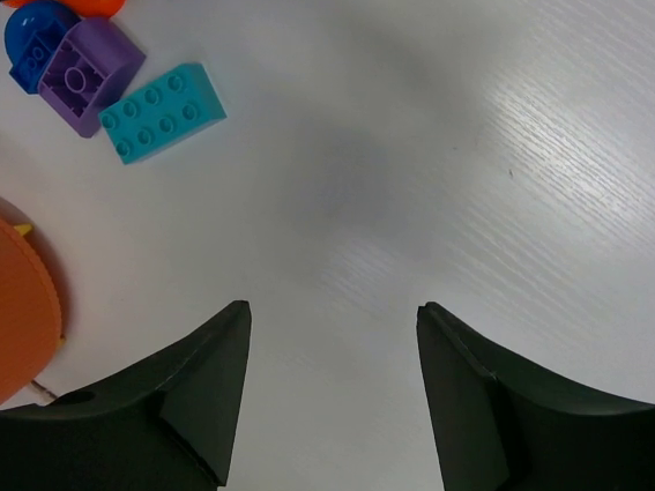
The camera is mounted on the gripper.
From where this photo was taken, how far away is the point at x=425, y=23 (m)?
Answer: Close to 0.215 metres.
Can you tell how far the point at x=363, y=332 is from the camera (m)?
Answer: I'd estimate 0.279 metres.
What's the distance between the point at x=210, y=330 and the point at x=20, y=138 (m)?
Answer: Just about 0.263 metres.
